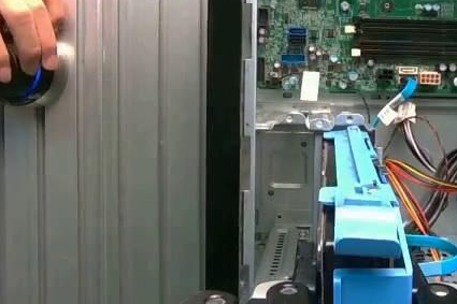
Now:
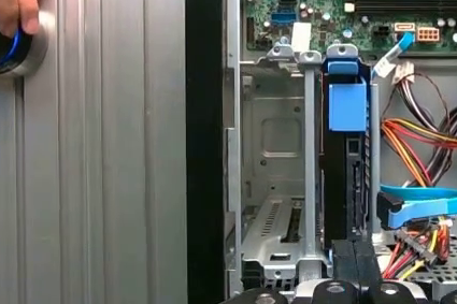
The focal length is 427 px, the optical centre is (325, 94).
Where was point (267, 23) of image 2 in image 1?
[277, 63]
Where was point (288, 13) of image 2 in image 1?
[297, 54]
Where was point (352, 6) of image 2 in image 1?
[358, 51]
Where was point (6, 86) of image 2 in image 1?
[28, 113]
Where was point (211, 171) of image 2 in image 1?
[228, 230]
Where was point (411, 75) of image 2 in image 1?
[412, 118]
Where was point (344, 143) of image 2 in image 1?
hidden
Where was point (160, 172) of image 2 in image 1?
[173, 198]
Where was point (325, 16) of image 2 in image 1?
[332, 58]
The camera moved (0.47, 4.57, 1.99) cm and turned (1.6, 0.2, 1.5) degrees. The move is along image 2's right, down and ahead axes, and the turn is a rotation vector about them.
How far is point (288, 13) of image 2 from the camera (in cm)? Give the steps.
Same point in image 1: (297, 54)
Lens distortion: small
Corrected for the turn = (297, 54) rotated by (-1.6, -0.2, -1.5) degrees = (295, 67)
Shift in y = 67 - 13 = 54 px
Pixels from centre = 67 - 94 = -27 px
Depth = (focal length * move down - pixels from centre * move ahead) / shift = (427 * 4.57 - (-27) * 1.99) / 54 = (1951.39 - (-53.73)) / 54 = 2005.12 / 54 = 37.1 cm
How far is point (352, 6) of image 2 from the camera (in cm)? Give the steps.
Same point in image 1: (358, 51)
Lens distortion: small
Corrected for the turn = (358, 51) rotated by (-1.6, -0.2, -1.5) degrees = (355, 62)
Shift in y = 62 - 6 = 56 px
Pixels from centre = 62 - 94 = -32 px
Depth = (focal length * move down - pixels from centre * move ahead) / shift = (427 * 4.57 - (-32) * 1.99) / 56 = (1951.39 - (-63.68)) / 56 = 2015.07 / 56 = 36.0 cm
